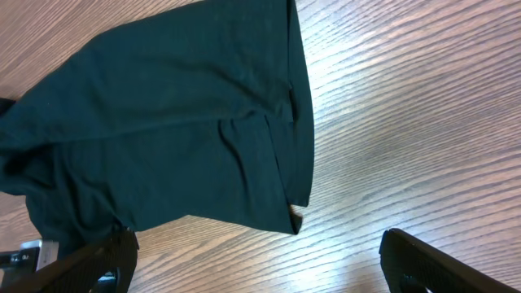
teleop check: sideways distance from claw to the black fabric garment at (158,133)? Left 140 millimetres.
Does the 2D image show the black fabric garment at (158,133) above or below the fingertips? Above.
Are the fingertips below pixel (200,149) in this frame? Yes.
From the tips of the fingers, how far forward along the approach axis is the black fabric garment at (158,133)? 265 millimetres.
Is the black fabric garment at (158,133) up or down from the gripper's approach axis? Down.
